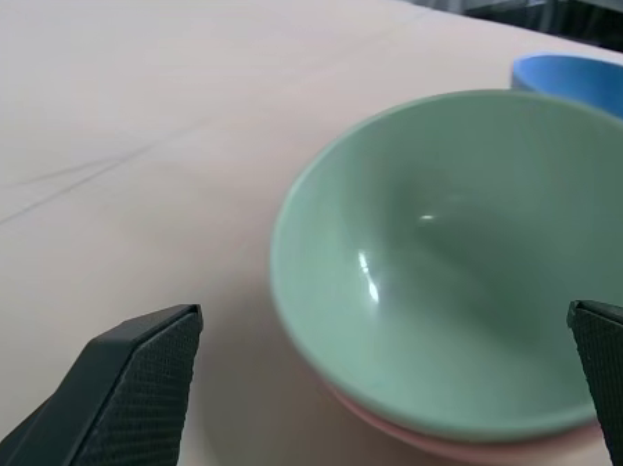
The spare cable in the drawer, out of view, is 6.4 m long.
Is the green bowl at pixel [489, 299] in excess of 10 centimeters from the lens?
Yes.
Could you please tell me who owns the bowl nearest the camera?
The photo can't show that.
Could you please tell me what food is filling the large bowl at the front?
There is no food in that bowl, as it is empty.
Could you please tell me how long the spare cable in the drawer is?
It is 6.4 m long.
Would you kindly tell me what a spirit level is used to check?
Whether a surface is level or plumb.
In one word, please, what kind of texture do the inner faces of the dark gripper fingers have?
Ridged
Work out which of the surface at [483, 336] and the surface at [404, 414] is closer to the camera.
The surface at [404, 414].
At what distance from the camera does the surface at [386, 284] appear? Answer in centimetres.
22.6 centimeters.
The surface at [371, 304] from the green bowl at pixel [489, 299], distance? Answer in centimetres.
4.9 centimeters.
